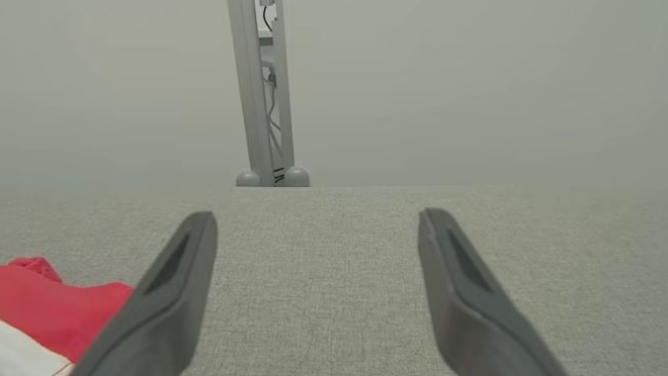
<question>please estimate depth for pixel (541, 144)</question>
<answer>Roughly 0.750 meters.</answer>
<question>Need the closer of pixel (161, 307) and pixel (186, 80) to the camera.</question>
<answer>Pixel (161, 307).</answer>
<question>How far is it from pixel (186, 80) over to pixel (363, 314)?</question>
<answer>Roughly 0.536 meters.</answer>
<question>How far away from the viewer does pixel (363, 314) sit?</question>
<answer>Roughly 0.290 meters.</answer>
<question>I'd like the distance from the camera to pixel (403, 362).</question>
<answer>Roughly 0.257 meters.</answer>
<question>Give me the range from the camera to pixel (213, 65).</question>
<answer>Roughly 0.706 meters.</answer>
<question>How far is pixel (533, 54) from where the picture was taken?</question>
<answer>Roughly 0.694 meters.</answer>
